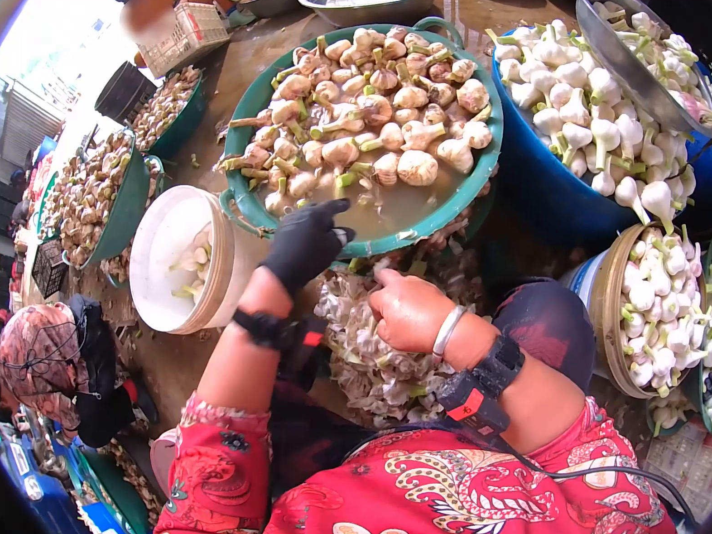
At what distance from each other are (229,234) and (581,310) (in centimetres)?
56.7

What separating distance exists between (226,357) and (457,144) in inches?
16.66

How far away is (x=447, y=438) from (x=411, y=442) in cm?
4.8

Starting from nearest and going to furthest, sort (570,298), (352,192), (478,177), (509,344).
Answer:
(509,344) < (570,298) < (478,177) < (352,192)

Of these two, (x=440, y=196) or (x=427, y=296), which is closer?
(x=427, y=296)

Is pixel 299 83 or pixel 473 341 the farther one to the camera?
pixel 299 83

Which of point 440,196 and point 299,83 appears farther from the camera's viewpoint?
point 299,83

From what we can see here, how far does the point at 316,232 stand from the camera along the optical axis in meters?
0.309

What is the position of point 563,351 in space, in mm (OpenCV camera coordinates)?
(213, 92, 220)

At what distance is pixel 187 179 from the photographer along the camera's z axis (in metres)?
1.023

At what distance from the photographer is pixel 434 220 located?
0.382m

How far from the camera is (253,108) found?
51.1 centimetres

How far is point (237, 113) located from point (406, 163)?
1.293ft

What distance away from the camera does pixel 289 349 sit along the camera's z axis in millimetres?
299

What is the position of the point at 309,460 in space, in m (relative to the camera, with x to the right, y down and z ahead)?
(-0.069, 0.271, 0.317)

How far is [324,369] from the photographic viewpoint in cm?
66.9

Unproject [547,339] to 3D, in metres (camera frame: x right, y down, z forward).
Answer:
(0.199, 0.078, 0.234)

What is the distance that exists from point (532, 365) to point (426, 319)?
0.373 ft

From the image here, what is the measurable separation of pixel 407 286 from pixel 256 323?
0.158 m

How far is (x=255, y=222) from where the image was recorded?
44.2 centimetres

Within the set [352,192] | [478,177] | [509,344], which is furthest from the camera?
[352,192]

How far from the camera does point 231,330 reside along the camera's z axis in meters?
0.269

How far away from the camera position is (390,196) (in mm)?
429
